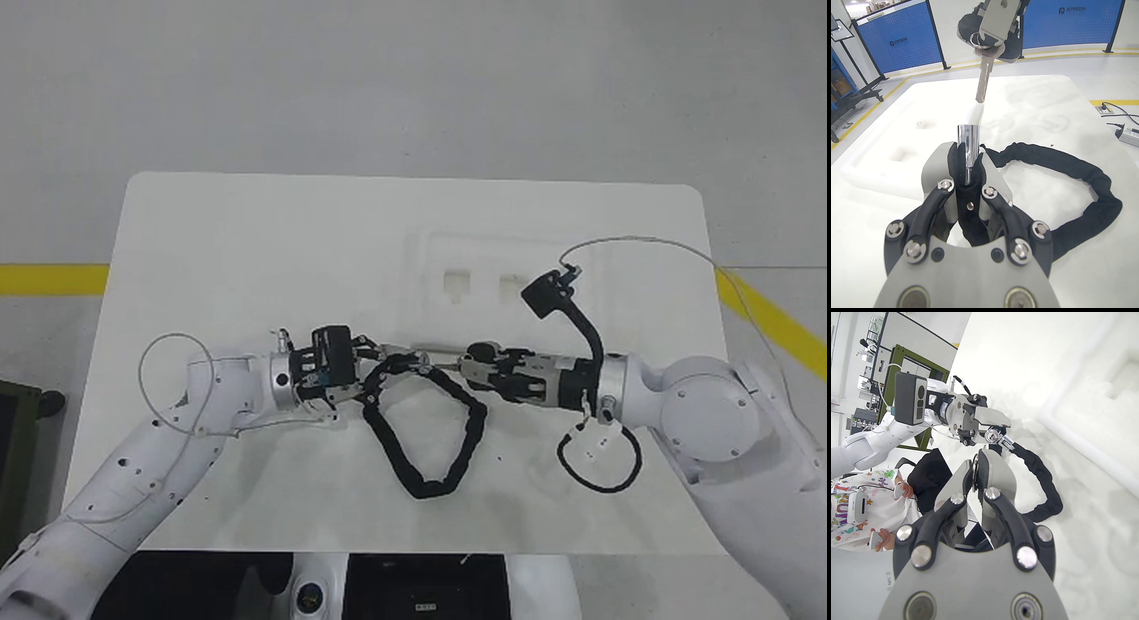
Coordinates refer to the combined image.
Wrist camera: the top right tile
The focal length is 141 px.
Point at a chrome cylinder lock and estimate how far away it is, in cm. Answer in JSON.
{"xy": [968, 140], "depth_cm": 11.8}
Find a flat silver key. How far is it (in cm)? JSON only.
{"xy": [983, 78], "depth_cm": 10.8}
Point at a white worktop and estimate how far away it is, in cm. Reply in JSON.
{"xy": [849, 233], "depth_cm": 19.2}
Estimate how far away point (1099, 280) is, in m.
0.126
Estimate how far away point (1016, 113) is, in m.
0.348
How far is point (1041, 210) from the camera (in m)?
0.185
